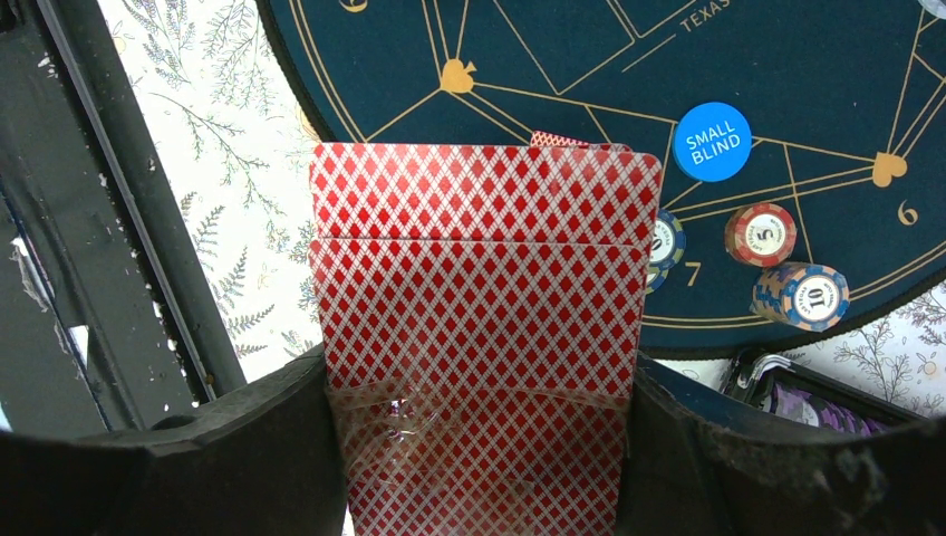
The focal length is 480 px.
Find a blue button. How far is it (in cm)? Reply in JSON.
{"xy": [714, 134], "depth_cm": 30.8}
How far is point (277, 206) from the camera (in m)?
0.314
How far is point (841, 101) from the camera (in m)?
0.312
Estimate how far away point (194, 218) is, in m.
0.314
